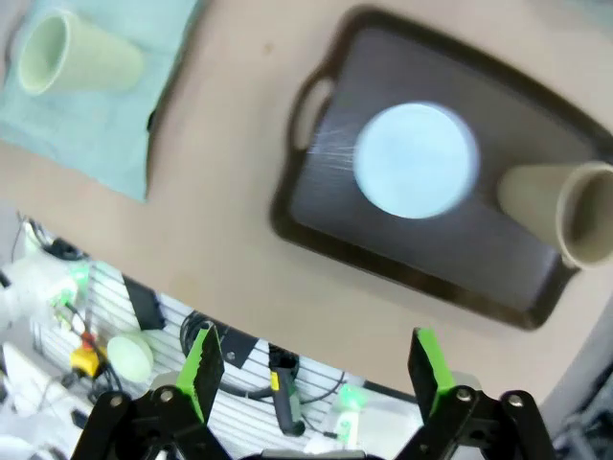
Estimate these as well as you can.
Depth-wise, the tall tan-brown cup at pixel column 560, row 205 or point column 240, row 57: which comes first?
tall tan-brown cup at pixel column 560, row 205
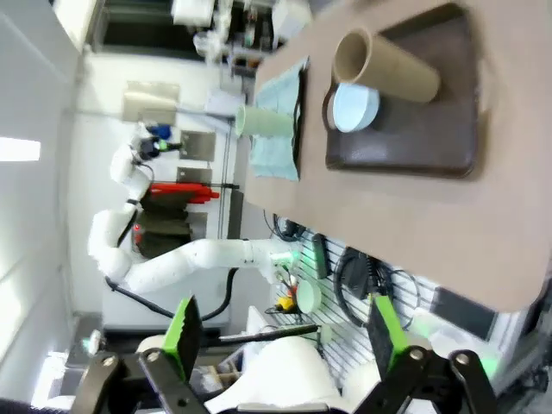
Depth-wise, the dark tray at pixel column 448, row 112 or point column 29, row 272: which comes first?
dark tray at pixel column 448, row 112
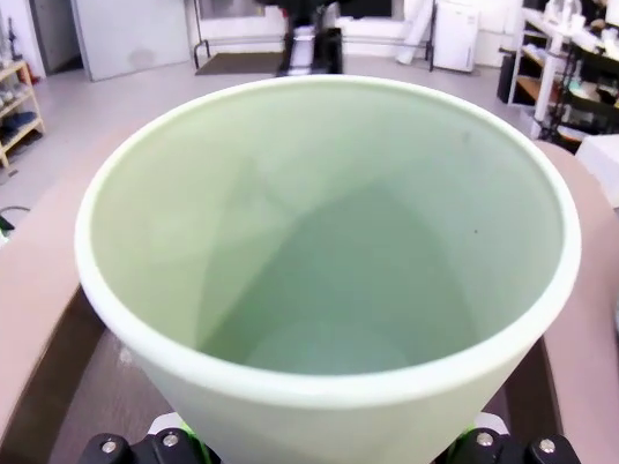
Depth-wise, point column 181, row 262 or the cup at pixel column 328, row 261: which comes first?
point column 181, row 262
